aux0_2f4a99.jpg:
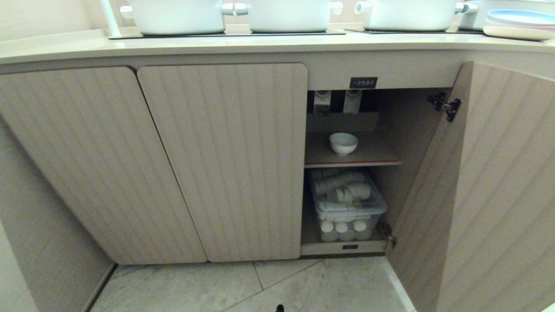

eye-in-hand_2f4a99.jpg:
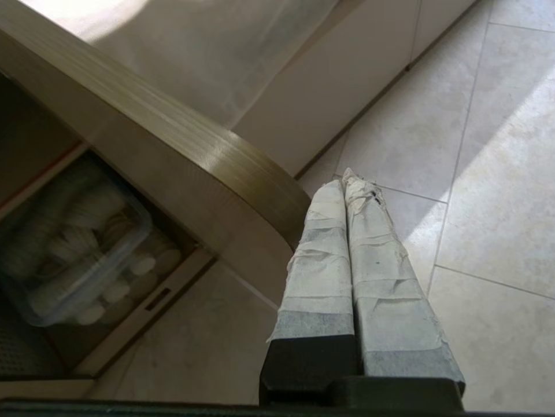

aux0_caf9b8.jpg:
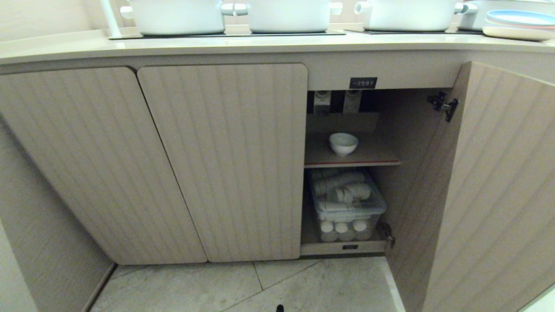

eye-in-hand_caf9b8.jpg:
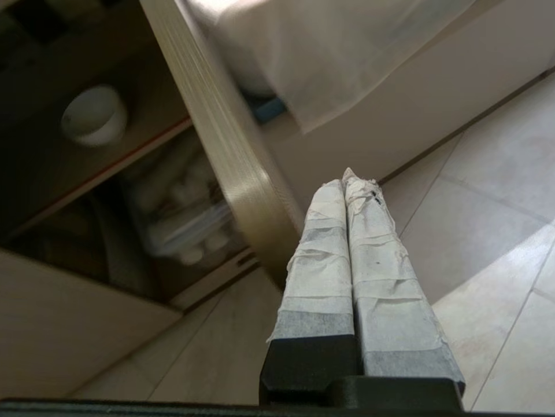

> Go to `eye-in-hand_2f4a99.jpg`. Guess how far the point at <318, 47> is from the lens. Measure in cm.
It's about 78 cm away.
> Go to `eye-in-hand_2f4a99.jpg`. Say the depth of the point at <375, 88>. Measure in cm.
Approximately 110 cm.
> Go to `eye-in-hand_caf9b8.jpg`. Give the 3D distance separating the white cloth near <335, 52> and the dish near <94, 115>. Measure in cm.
Around 47 cm, point to point.
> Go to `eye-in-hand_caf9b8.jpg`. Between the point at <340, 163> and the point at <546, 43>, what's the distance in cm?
Roughly 65 cm in a straight line.
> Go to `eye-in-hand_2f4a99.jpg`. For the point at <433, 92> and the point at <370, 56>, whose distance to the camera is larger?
The point at <433, 92>, I'd say.
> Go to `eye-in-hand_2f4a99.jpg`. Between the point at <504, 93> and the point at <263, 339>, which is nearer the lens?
The closer one is the point at <263, 339>.
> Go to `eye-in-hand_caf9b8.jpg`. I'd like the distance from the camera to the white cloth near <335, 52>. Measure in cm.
It's roughly 65 cm from the lens.
